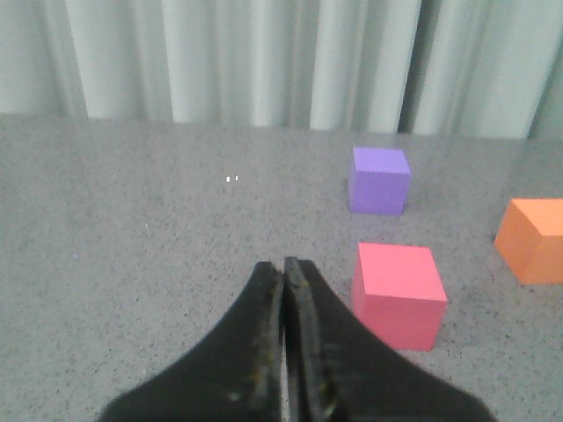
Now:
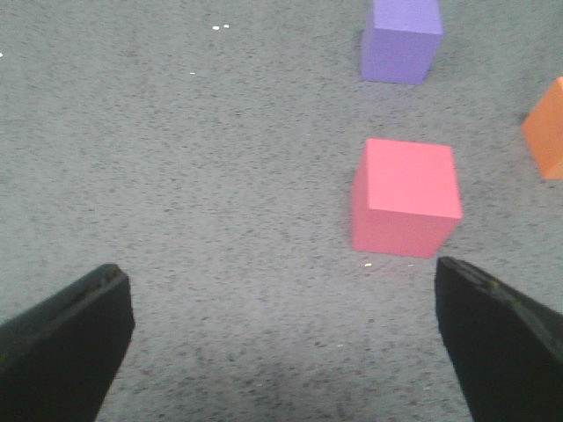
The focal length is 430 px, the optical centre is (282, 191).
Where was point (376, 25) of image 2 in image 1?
[357, 169]
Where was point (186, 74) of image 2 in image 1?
[203, 210]
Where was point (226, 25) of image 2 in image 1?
[236, 177]
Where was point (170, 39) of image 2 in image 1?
[190, 187]
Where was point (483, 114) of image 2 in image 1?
[459, 236]
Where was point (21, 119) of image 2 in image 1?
[60, 246]
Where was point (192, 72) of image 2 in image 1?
[208, 209]
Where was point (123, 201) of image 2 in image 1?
[145, 308]
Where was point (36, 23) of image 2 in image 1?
[80, 179]
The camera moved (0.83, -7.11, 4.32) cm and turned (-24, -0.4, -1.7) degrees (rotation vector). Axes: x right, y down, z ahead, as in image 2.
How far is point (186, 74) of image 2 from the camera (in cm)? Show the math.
Same point in image 1: (203, 210)
Lens distortion: small
Without the rotation = (203, 210) rotated by (24, 0.4, 1.7) degrees = (203, 19)
Shift in y = 19 - 74 = -55 px
Pixels from centre = 19 - 191 = -172 px
Depth = (focal length * move down - pixels from centre * move ahead) / shift = (430 * (-7.11) - (-172) * 4.32) / (-55) = (-3057.3 - (-743.04)) / (-55) = -2314.26 / (-55) = 42.1 cm
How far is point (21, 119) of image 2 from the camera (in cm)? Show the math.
Same point in image 1: (60, 246)
Lens distortion: small
Without the rotation = (60, 246) rotated by (24, 0.4, 1.7) degrees = (56, 55)
Shift in y = 55 - 119 = -64 px
Pixels from centre = 55 - 191 = -136 px
Depth = (focal length * move down - pixels from centre * move ahead) / shift = (430 * (-7.11) - (-136) * 4.32) / (-64) = (-3057.3 - (-587.52)) / (-64) = -2469.78 / (-64) = 38.6 cm
